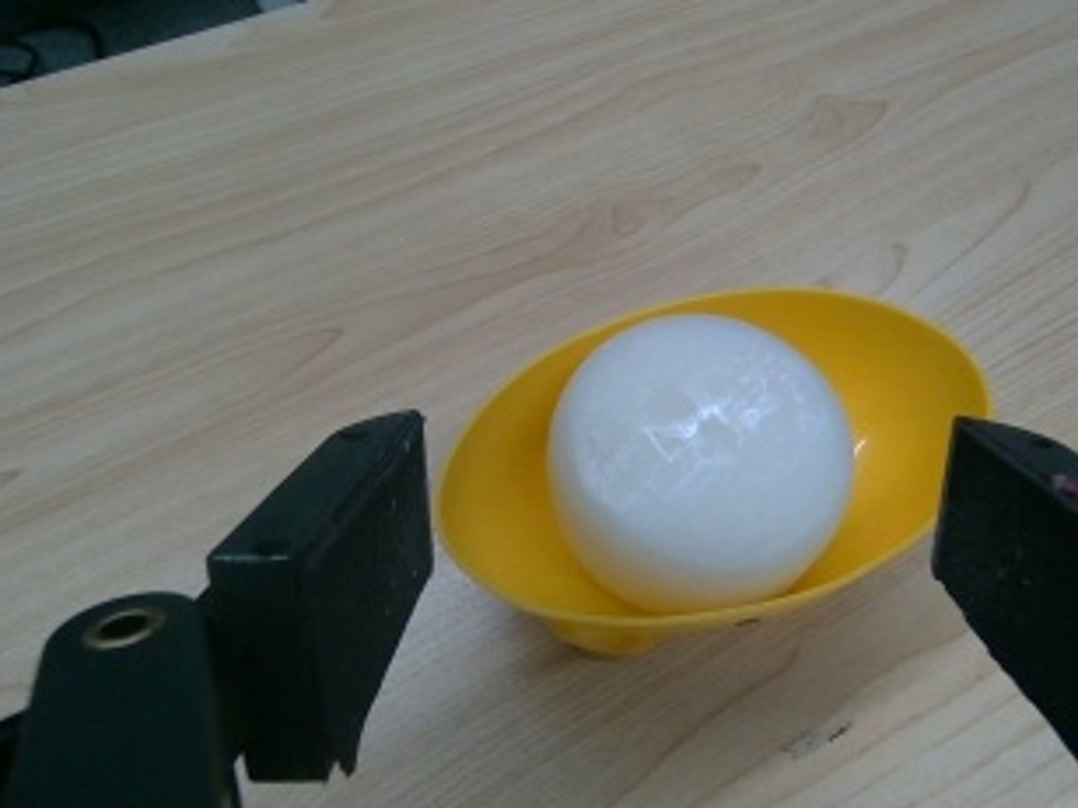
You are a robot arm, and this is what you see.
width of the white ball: 6.2 centimetres
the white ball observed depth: 15.2 centimetres
